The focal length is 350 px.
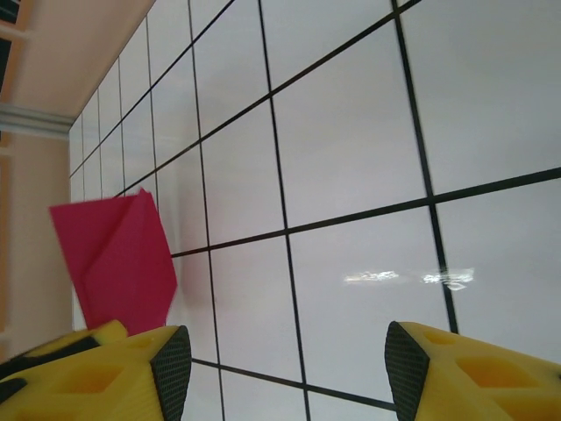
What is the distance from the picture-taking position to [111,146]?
0.507 m

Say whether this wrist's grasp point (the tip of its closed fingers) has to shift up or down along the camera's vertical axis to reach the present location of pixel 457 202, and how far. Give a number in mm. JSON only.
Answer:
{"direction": "up", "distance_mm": 40}

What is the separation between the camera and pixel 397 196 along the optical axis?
0.176m

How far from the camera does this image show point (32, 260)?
26.07 inches

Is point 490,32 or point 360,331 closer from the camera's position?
point 490,32

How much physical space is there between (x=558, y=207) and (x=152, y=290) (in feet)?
0.950

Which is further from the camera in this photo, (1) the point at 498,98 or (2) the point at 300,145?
(2) the point at 300,145

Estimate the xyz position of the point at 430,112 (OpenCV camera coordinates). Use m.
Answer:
(0.072, -0.049, 0.165)

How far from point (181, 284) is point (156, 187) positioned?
0.388 feet

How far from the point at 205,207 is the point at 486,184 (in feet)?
0.743

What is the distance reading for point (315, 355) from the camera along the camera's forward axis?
0.215 m

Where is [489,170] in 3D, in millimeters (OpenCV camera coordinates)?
(89, -19, 146)

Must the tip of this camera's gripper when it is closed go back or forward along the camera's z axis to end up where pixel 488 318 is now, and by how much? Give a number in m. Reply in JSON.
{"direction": "forward", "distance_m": 0.052}

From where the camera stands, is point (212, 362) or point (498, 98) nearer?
point (498, 98)

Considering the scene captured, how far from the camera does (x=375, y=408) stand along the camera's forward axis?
0.600 feet

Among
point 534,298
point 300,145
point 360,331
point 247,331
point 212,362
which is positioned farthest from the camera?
point 212,362

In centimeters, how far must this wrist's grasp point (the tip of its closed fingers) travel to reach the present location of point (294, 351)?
14.6

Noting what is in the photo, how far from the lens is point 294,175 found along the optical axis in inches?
9.07

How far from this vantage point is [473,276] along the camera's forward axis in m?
0.150

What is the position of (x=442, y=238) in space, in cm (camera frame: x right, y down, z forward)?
(7.5, 1.1, 16.0)

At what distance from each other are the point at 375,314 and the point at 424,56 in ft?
0.435

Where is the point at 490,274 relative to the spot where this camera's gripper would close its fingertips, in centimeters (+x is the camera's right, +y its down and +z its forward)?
(8.7, -0.9, 5.2)

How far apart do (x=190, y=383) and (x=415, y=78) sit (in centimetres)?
31.5

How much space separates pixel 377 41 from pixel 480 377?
6.80 inches

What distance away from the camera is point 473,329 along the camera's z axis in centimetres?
14.9

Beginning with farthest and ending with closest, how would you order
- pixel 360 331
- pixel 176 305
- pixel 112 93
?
pixel 112 93, pixel 176 305, pixel 360 331

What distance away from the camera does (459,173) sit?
0.155m
